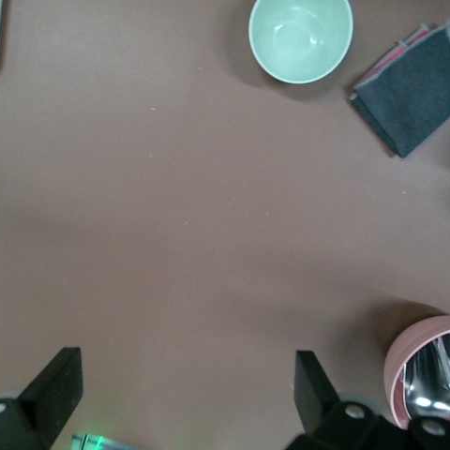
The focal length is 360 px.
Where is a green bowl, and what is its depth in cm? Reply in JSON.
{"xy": [301, 37], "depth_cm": 45.9}
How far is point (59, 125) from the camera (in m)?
0.50
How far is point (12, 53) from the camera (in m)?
0.48
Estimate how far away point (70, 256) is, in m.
0.54
